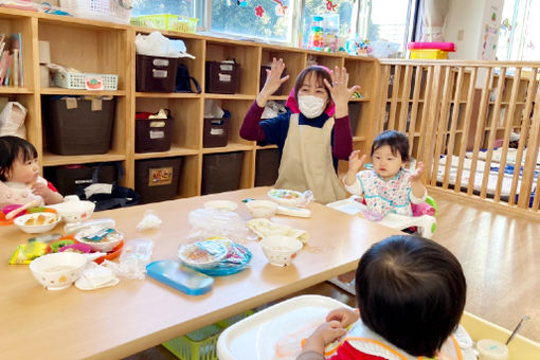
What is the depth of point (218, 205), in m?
1.622
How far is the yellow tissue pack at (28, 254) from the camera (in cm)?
111.0
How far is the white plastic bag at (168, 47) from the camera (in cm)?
275.8
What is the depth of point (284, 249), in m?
1.200
